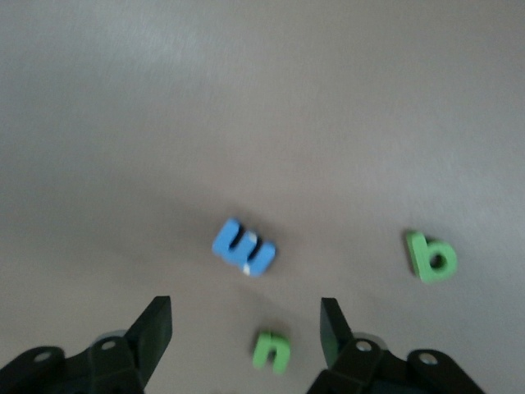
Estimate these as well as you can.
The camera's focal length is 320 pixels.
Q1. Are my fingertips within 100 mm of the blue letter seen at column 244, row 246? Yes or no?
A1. Yes

